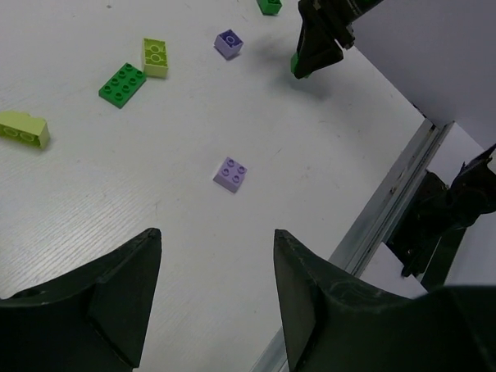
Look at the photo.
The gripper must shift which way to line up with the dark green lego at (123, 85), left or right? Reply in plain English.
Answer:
The dark green lego at (123, 85) lies to the gripper's left.
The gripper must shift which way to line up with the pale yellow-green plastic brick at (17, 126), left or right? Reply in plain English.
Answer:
The pale yellow-green plastic brick at (17, 126) lies to the gripper's left.
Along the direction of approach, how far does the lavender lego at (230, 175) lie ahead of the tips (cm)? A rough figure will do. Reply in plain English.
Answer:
Looking down the gripper's axis, the fingertips are behind the lavender lego at (230, 175) by 20 cm.
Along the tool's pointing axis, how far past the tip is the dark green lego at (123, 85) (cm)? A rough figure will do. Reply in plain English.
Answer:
In the pointing direction, the distance still to close between the jaws and the dark green lego at (123, 85) is 29 cm.
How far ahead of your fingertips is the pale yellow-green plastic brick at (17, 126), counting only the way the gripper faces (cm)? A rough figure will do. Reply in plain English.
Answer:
The remaining forward travel before the fingers are even with the pale yellow-green plastic brick at (17, 126) is 18 cm.
